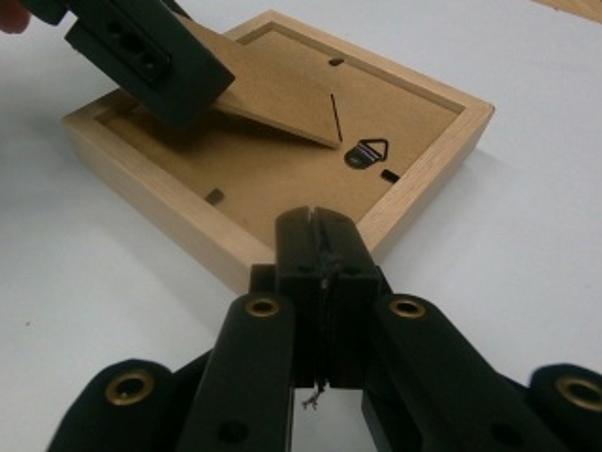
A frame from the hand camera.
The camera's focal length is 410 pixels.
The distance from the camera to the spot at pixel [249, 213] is 13.1 centimeters.
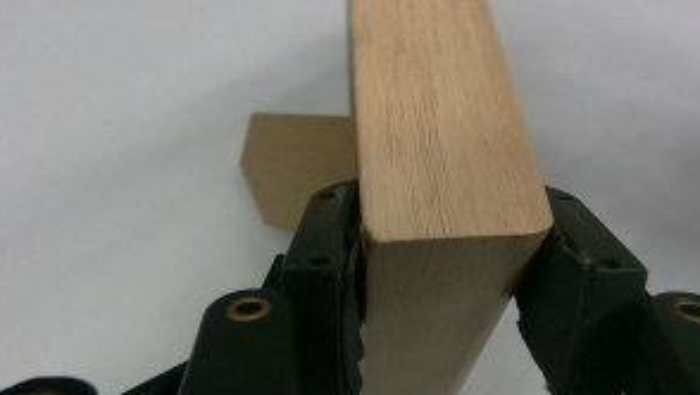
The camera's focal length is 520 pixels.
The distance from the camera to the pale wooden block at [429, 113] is 7.6 centimeters.
